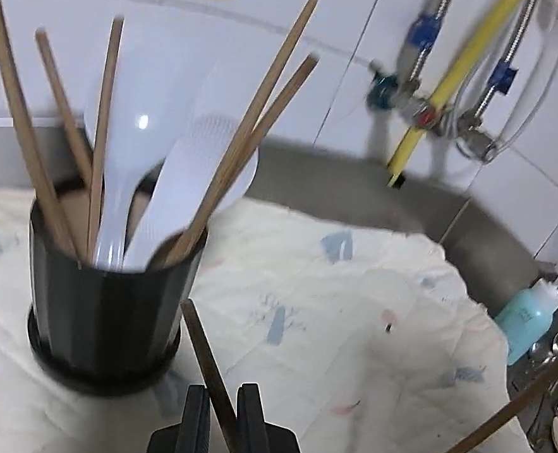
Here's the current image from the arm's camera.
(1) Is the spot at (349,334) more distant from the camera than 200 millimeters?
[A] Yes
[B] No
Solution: [A] Yes
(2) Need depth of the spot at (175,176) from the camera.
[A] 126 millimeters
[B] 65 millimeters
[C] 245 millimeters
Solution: [C] 245 millimeters
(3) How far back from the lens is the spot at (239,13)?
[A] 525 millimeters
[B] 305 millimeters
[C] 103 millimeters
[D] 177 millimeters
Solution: [B] 305 millimeters
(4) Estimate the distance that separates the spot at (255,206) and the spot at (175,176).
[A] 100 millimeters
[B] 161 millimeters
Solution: [B] 161 millimeters
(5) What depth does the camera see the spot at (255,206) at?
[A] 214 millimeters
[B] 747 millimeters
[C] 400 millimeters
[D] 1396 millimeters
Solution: [C] 400 millimeters
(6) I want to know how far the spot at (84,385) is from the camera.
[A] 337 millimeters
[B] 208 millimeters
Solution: [B] 208 millimeters
